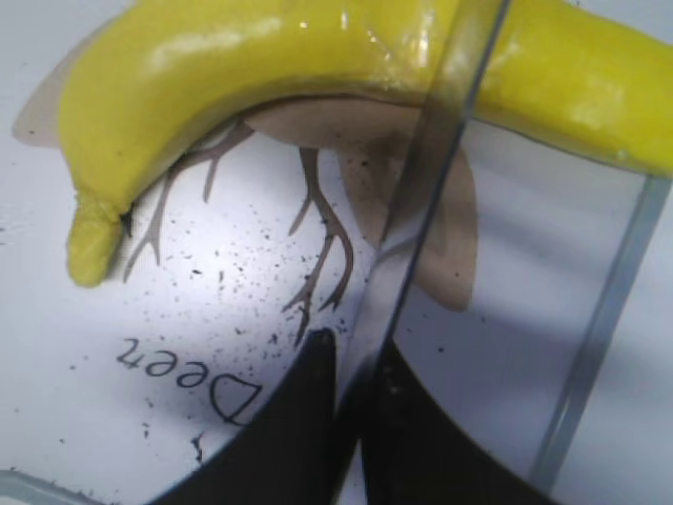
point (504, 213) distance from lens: 6.0 inches
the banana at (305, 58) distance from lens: 4.6 inches
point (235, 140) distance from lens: 5.8 inches
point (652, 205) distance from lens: 6.1 inches
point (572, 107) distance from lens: 4.9 inches
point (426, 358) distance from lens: 6.1 inches
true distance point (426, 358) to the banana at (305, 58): 3.6 inches
